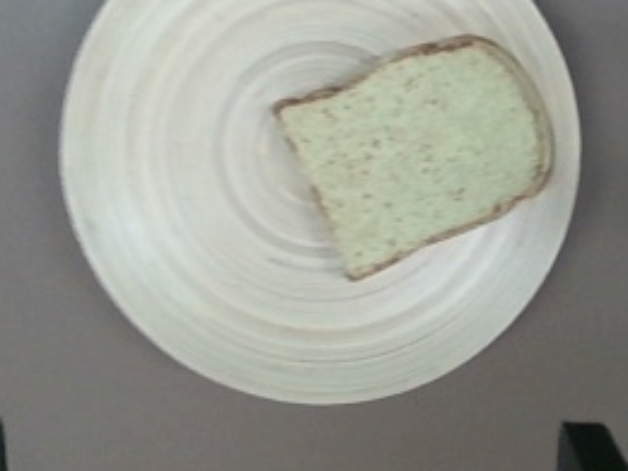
Q: Is the toast located at (419, 153) small enough across to fit a 100 millimetres opening? (Y/N)
A: N
Q: Depth of the plate located at (189, 160) from the viewer? Tell me briefly.
A: The camera is separated from the plate located at (189, 160) by 570 millimetres.
